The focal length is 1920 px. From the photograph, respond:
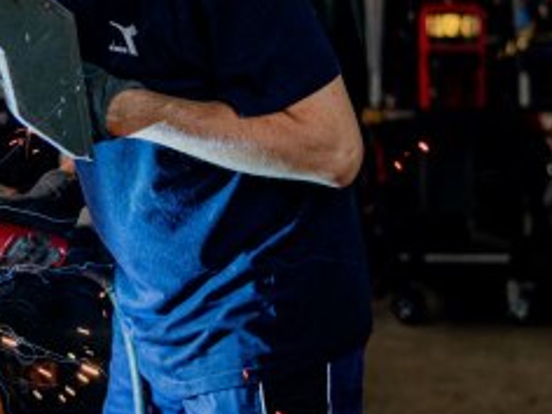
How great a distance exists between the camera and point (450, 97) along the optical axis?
24.6ft

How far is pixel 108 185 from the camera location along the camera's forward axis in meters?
2.77

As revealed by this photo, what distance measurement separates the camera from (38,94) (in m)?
2.42

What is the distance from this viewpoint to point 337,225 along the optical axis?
2.71 m

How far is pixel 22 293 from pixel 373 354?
3733 millimetres

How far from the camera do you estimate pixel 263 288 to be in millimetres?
2653

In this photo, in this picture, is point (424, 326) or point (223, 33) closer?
point (223, 33)

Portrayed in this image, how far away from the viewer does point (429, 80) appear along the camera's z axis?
748 cm

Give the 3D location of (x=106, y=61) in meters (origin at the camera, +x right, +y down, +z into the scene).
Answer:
(-0.24, -0.20, 2.69)

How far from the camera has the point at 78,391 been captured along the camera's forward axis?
137 inches

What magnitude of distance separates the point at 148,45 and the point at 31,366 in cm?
97

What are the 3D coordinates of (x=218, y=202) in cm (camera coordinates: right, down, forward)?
(-8, -1, 265)

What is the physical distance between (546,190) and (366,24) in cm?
117

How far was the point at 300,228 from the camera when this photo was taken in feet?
8.74

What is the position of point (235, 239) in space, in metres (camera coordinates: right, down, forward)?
(-0.06, 0.04, 2.66)

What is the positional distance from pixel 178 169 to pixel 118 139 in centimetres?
11

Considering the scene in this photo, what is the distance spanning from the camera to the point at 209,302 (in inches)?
106

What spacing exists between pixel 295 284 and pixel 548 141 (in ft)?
19.0

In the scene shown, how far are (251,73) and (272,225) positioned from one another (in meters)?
0.24
